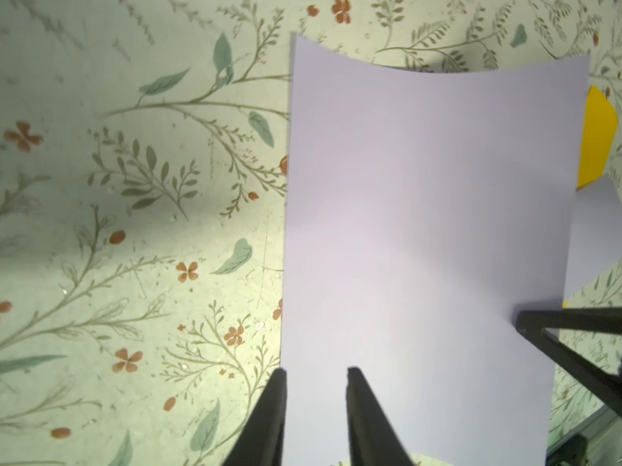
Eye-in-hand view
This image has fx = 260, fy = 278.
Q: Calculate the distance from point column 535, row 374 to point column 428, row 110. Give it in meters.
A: About 0.197 meters
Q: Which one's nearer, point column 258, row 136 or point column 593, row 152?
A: Point column 258, row 136
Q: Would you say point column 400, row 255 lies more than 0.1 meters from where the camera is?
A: Yep
